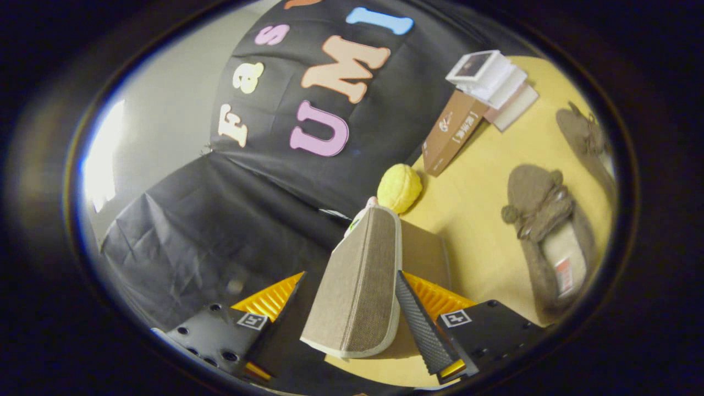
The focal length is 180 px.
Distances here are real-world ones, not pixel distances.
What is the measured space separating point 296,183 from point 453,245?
0.981 m

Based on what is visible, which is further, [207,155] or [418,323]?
[207,155]

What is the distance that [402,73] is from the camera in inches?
20.78

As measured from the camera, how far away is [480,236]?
0.821ft

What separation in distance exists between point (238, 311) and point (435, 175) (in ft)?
1.669

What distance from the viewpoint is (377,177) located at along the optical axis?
0.941m

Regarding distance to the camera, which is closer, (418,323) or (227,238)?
(418,323)

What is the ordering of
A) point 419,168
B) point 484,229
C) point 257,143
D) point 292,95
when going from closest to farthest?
1. point 484,229
2. point 419,168
3. point 292,95
4. point 257,143

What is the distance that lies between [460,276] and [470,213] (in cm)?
13.8

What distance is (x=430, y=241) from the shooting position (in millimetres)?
301

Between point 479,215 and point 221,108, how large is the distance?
55.84 inches

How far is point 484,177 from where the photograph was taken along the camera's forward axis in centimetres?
28.7

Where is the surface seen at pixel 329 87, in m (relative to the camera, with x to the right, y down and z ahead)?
(-0.116, -0.604, 0.637)

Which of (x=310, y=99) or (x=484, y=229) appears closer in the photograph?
(x=484, y=229)

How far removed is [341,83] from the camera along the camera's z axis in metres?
0.616

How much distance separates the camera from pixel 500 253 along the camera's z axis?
197 mm

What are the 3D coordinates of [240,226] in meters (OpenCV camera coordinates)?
(-0.564, 0.120, 0.753)

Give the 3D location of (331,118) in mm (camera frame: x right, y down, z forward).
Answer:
(-112, -468, 757)

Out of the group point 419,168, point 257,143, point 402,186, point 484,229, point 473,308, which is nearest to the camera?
point 473,308

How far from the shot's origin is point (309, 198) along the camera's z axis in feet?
3.591

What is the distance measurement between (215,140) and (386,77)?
123.8 centimetres

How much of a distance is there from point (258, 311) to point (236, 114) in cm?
121.0

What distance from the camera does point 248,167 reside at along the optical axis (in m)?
1.061
